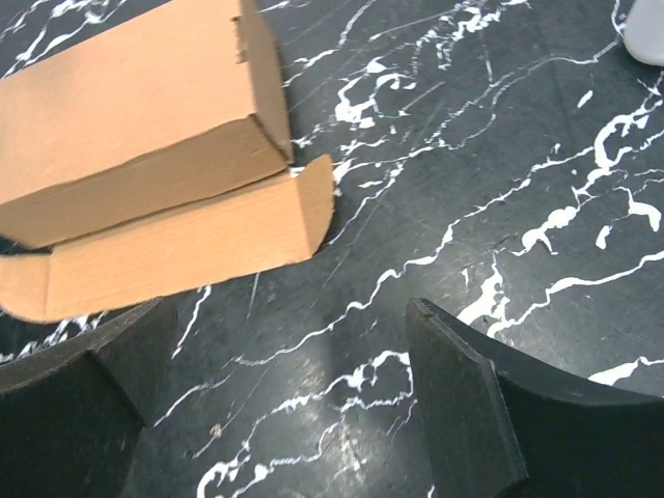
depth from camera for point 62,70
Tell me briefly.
Close to 10 inches.
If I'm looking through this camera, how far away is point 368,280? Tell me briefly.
The depth is 9 inches.
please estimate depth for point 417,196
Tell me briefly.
That's 9 inches.
